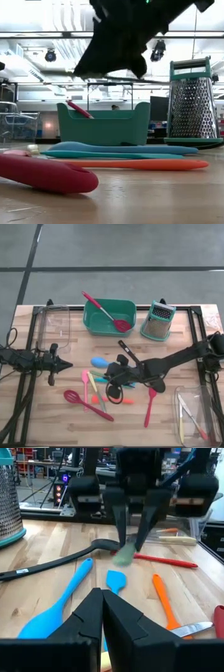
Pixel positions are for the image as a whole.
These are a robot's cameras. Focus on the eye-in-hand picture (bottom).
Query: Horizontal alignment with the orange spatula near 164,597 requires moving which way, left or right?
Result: Right, no doubt.
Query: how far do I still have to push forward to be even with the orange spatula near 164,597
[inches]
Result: 8.6 in more.
